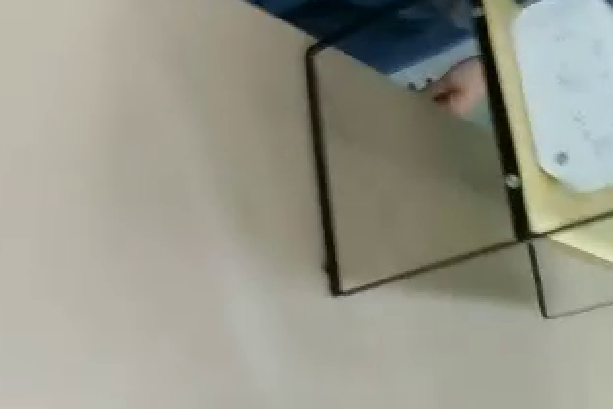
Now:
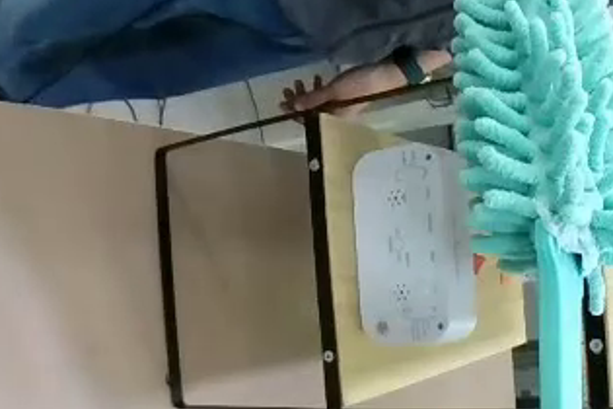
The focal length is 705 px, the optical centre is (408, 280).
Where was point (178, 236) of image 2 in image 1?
[329, 133]
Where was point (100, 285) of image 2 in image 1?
[258, 151]
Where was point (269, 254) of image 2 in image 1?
[414, 180]
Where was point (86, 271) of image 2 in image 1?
[244, 134]
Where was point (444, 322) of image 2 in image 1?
out of view
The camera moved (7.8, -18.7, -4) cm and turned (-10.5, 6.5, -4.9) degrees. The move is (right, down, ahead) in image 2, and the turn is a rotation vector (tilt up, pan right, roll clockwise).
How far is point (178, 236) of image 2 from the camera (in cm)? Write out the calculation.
Same point in image 1: (329, 133)
Lens distortion: too large to triangulate
Estimated depth: about 55.1 cm
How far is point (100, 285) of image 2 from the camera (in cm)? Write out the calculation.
Same point in image 1: (258, 151)
Lens distortion: too large to triangulate
Estimated depth: about 47.6 cm
